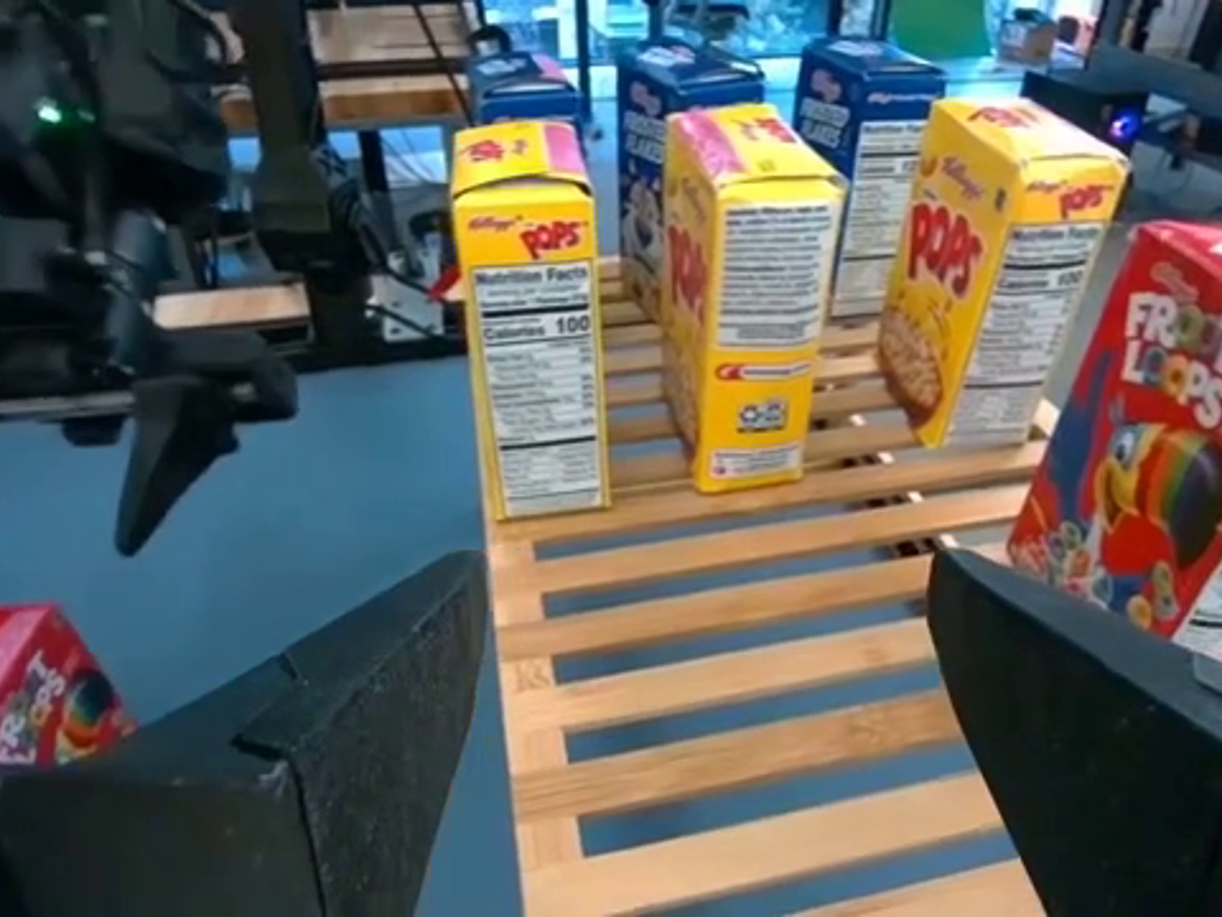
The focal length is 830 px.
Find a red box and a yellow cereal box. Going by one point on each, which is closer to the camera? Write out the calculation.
Red box: pixel (1, 699), depth ≈ 31.2 cm
Yellow cereal box: pixel (1019, 179), depth ≈ 27.6 cm
Comparison: 27.6 < 31.2
Closer to the camera: yellow cereal box
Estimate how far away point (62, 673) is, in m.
0.349
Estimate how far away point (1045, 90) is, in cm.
314.7
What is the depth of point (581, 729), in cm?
24.1
